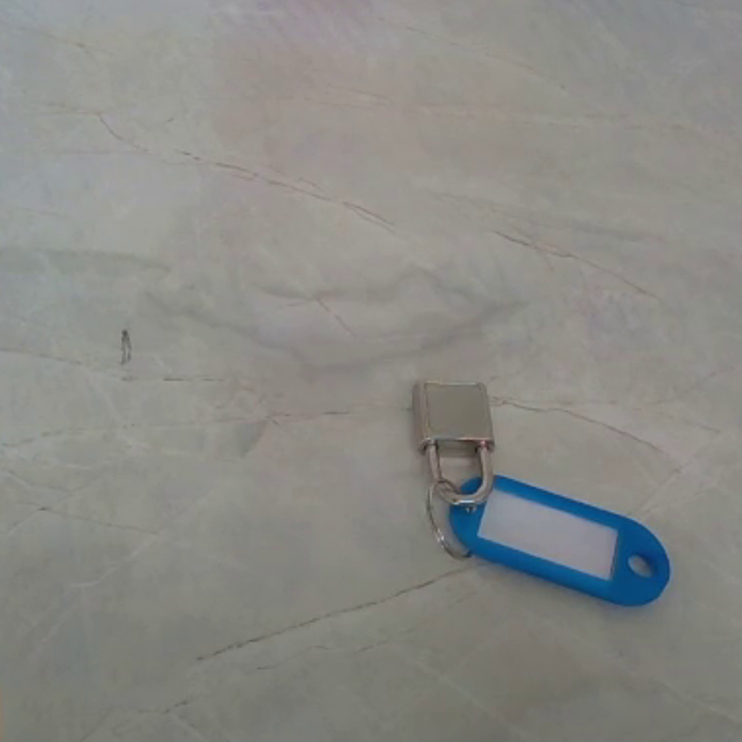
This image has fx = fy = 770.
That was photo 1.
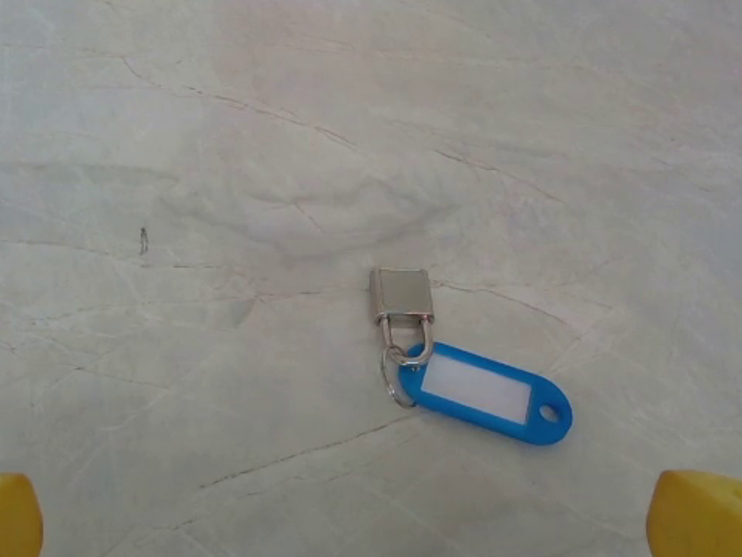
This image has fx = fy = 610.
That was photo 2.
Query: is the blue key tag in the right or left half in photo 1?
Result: Right
